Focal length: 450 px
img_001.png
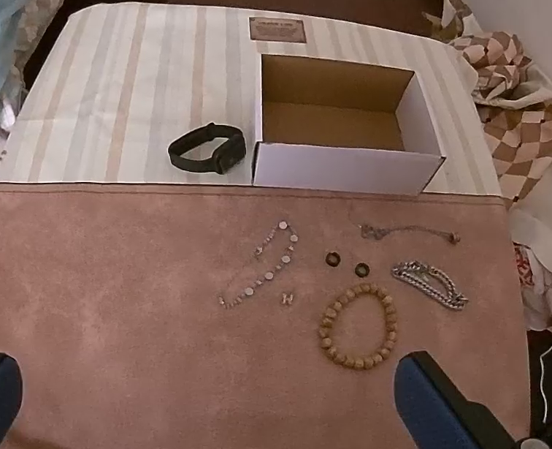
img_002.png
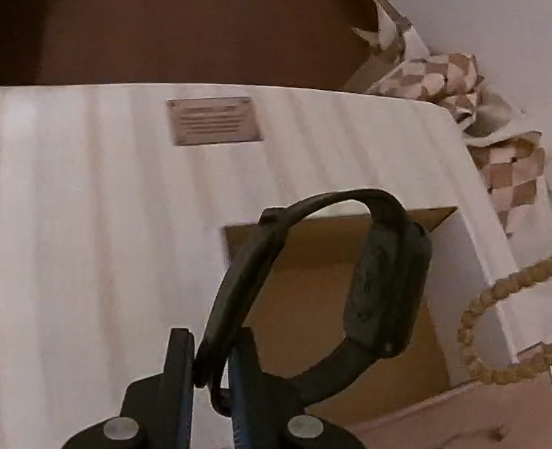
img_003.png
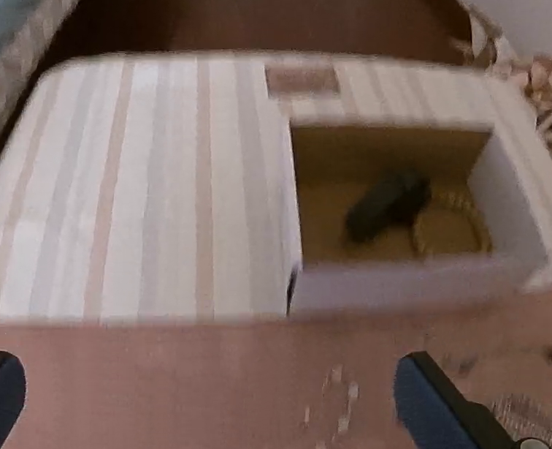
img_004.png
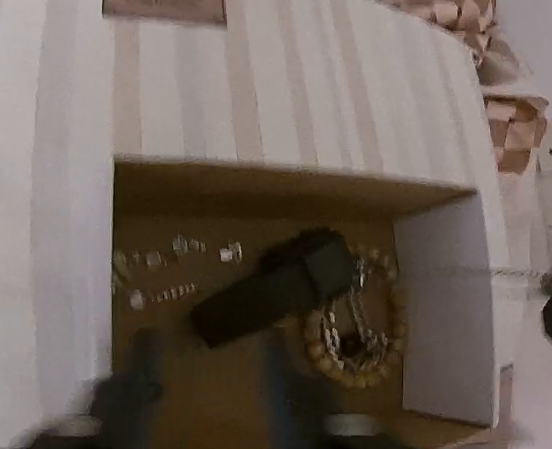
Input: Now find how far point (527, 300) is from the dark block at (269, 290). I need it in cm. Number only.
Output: 77.4
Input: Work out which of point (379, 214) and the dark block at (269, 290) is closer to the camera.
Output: dark block at (269, 290)
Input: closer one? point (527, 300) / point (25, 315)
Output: point (25, 315)
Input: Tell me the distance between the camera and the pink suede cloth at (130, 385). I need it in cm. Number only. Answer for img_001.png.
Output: 33.5
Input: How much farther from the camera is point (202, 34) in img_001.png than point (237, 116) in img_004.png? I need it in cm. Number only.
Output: 30.6
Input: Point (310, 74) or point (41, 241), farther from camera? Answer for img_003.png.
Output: point (310, 74)
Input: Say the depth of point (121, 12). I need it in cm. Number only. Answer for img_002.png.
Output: 108.7
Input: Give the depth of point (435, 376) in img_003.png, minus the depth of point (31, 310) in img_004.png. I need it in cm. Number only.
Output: -7.7
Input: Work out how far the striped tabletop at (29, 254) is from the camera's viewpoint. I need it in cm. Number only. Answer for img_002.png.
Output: 27.1
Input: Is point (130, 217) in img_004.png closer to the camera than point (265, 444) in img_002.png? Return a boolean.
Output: False
